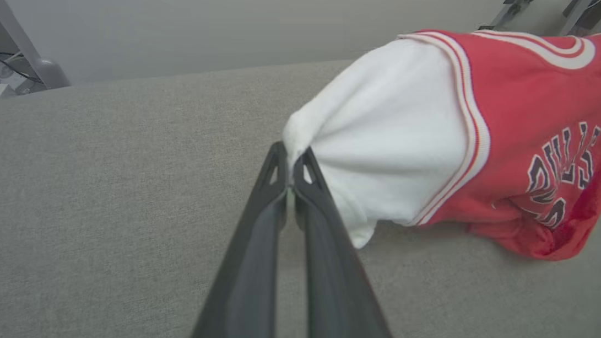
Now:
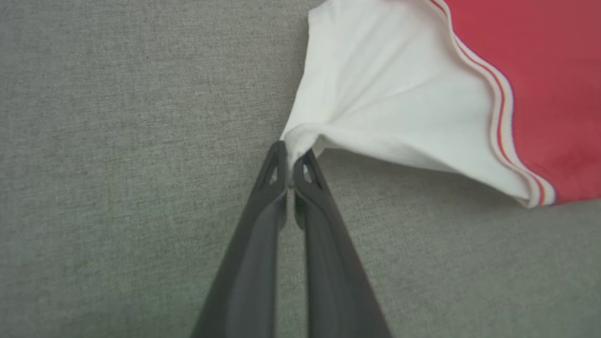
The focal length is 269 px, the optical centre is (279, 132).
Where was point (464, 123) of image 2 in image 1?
hidden
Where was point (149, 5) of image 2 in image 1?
[164, 231]
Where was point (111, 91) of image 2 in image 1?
[144, 296]
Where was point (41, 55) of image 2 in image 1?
[105, 275]
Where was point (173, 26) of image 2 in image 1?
[178, 244]
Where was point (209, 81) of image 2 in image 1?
[199, 281]
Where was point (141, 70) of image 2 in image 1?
[161, 279]
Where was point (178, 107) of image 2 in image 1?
[182, 302]
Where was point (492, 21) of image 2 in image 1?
hidden
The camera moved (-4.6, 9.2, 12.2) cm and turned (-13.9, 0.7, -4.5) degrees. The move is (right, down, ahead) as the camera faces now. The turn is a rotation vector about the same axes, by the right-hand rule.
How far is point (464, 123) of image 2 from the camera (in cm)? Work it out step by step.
Same point in image 1: hidden, so can't triangulate
Depth by eye ≈ 15.0 cm
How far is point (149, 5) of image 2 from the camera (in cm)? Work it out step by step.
Same point in image 1: (164, 231)
Lens distortion: small
With the camera's turn undone = (164, 231) rotated by (13.9, -0.7, 4.5) degrees = (162, 153)
Disparity in y = 153 − 5 = 148 px
Pixels from centre = 153 − 132 = 21 px
Depth = (focal length × move down − pixels from centre × move ahead) / disparity = (269 × 9.2 − 21 × 12.2) / 148 = (2474.8 − 256.2) / 148 = 2218.6 / 148 = 15.0 cm
